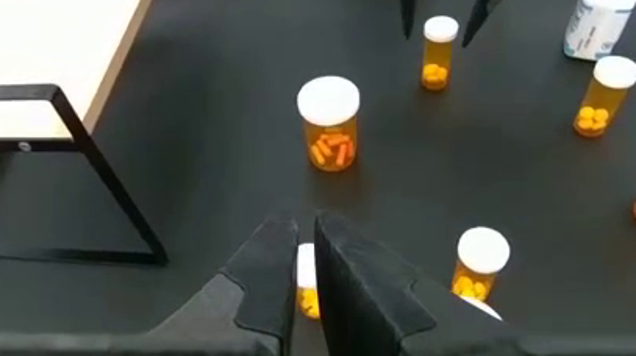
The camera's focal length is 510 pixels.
[request] If this photo were placed immediately to the left of another photo, would the small bottle at (438, 50) be closer to the join than to this photo's outer edge?
[reply] yes
[request] From the wrist camera's view, on which side of the gripper, left or right, could another object sit while sharing the small bottle at (438, 50)'s side?
[reply] right
